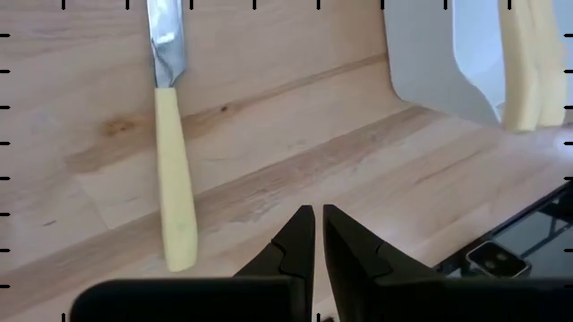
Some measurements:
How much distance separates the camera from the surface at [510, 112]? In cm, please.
It's roughly 14.6 cm from the lens.
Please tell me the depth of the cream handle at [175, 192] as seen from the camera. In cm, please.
The camera is 16.4 cm from the cream handle at [175, 192].
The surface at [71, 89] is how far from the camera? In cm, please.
13.7 cm, roughly.
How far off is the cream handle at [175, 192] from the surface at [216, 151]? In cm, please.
The distance is about 3.3 cm.
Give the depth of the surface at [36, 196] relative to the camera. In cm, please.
Roughly 14.4 cm from the viewpoint.
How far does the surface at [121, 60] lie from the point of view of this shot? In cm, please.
It's about 14.1 cm away.
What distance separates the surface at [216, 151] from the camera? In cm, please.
Maybe 17.5 cm.
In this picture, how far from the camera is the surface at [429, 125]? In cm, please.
About 24.0 cm from the camera.
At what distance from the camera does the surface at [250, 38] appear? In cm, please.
Close to 16.2 cm.
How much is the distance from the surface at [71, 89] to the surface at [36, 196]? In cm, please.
The distance is about 5.7 cm.
